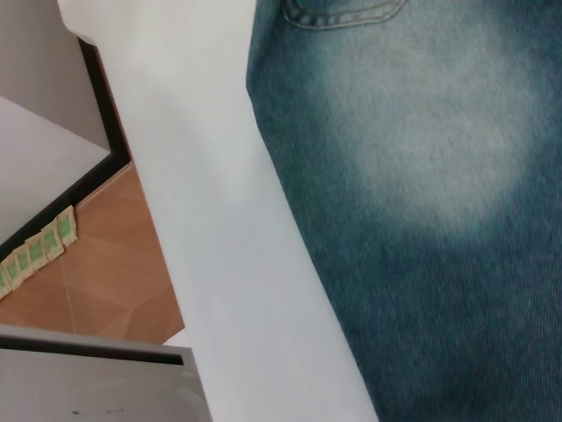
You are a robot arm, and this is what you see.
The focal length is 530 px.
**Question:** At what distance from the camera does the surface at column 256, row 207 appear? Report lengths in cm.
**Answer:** Maybe 29.4 cm.

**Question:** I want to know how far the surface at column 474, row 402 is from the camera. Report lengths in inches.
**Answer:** Depth: 8.5 in.

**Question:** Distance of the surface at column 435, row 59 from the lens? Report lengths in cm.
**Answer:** Somewhere near 26.7 cm.

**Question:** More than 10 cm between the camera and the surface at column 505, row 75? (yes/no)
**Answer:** yes

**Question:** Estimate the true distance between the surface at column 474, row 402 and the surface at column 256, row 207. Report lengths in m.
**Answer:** approx 0.145 m

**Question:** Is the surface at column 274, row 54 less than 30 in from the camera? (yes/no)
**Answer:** yes

